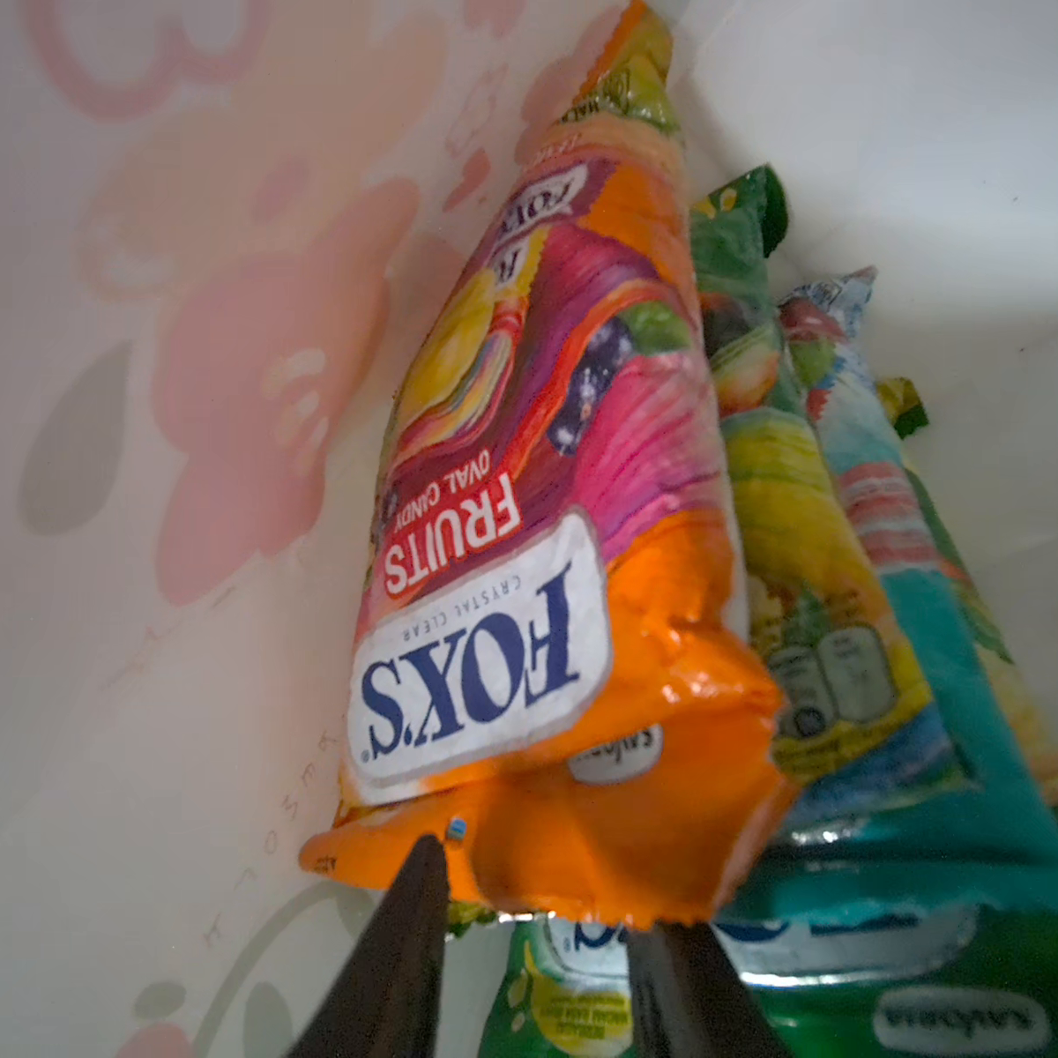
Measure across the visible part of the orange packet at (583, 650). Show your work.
Physical size ≈ 12.9 cm
Opposite edges: (530, 913), (683, 168)
Size in the image = √((683 - 530)² + (913 - 168)²) = 761 px
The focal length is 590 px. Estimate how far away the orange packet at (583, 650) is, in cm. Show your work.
Distance = focal length · physical size / size in the image = 590 · 12.9 / 761 = 10.0 cm
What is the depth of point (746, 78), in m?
0.140
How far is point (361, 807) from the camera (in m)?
0.134
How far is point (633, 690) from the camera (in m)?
0.077
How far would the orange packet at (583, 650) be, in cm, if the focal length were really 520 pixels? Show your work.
Distance = focal length · physical size / size in the image = 520 · 12.9 / 761 = 8.8 cm
